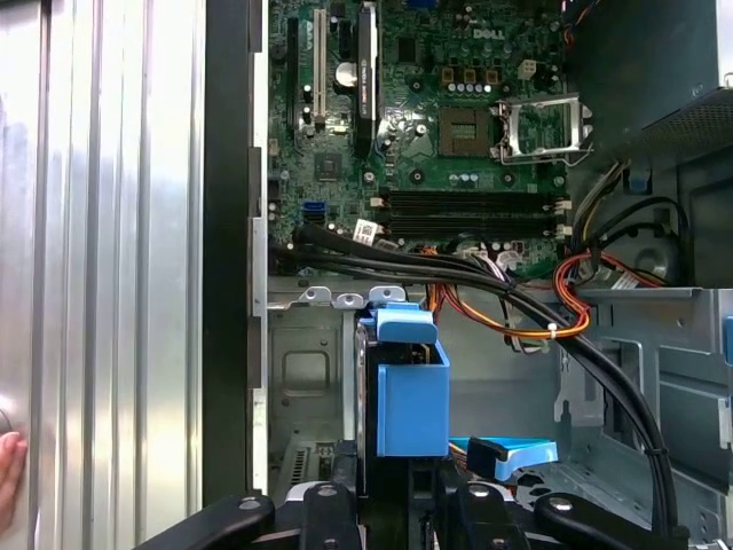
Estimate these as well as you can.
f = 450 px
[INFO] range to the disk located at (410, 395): 12.2 centimetres
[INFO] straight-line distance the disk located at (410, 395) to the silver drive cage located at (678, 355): 21.1 centimetres
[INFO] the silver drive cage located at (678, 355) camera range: 25.3 centimetres
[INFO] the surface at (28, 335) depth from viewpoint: 35.2 centimetres
